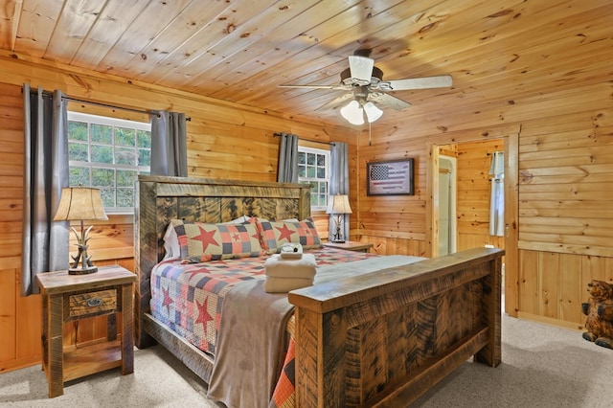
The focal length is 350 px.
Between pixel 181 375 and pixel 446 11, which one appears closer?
pixel 446 11

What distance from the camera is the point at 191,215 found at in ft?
11.1

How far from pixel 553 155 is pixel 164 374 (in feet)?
13.4

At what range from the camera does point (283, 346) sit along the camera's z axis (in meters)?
1.59

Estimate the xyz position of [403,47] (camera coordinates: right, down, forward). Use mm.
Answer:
(715, -1152, 2609)

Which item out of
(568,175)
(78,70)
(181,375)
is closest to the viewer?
(181,375)

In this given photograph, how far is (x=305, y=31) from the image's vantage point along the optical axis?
238 centimetres

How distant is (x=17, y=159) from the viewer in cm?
276

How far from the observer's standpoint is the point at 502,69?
9.98 feet

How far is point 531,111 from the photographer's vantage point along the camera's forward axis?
3.76 m

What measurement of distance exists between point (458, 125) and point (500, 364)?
278cm

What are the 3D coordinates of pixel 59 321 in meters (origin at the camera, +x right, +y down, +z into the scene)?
(-1.62, 0.77, 2.33)

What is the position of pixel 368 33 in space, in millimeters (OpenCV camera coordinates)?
(416, -1151, 2389)

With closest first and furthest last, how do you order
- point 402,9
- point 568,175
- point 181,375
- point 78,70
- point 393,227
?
point 402,9 < point 181,375 < point 78,70 < point 568,175 < point 393,227

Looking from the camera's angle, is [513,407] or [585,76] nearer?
[513,407]

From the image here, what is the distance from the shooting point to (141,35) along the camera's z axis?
8.02ft

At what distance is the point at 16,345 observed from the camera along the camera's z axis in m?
2.73

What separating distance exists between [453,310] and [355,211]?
3.23 m

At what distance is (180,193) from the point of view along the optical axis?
10.9 feet

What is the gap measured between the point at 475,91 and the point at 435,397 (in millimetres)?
2912

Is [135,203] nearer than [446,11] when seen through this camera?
No

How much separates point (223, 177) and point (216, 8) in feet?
6.86

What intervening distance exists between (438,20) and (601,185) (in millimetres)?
2471
